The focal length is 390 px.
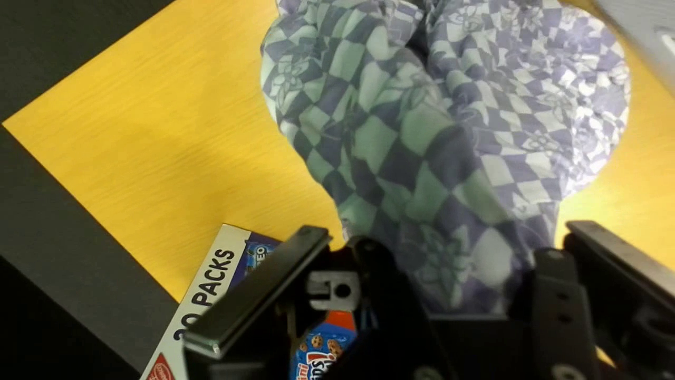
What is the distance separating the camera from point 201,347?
8.4 cm

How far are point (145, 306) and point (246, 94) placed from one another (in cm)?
165.6

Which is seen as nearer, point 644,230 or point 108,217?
point 644,230

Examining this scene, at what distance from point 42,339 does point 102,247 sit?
1.793 feet

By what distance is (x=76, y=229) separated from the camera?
5.064 feet

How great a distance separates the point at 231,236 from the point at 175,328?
15.1 centimetres

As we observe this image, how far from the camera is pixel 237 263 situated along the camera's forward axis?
0.465m

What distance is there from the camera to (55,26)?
45.74 inches

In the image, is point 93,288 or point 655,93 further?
point 93,288

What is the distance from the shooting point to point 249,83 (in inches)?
16.45

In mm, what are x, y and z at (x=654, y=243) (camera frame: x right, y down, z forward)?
(391, 66, 478)

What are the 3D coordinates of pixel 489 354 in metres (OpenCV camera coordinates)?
(0.033, 0.036, 0.085)

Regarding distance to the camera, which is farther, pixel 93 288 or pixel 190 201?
pixel 93 288

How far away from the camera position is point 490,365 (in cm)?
8.3

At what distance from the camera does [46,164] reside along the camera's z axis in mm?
490

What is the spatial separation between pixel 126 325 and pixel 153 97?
1771mm

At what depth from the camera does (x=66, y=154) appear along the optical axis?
0.480 meters
